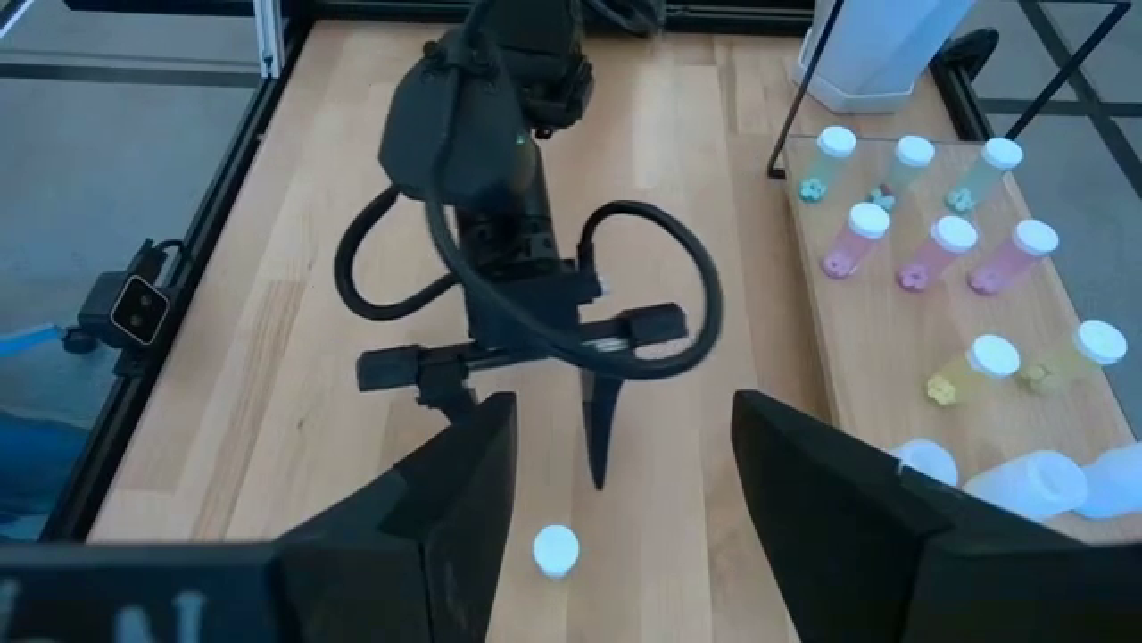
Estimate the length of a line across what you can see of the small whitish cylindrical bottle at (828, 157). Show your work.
Actual size ~ 6.6 cm
Opposite edges: (807, 201), (843, 128)
Size in the image = sqrt((843 - 807)**2 + (201 - 128)**2) = 81 px
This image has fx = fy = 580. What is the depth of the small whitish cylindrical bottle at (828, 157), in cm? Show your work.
Distance = focal length * actual size / size in the image = 580 * 6.6 / 81 = 47.3 cm
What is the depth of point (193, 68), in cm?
180.7
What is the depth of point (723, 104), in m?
0.618
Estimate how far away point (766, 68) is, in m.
0.648
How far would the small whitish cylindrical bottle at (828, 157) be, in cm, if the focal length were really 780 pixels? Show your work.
Distance = focal length * actual size / size in the image = 780 * 6.6 / 81 = 63.6 cm
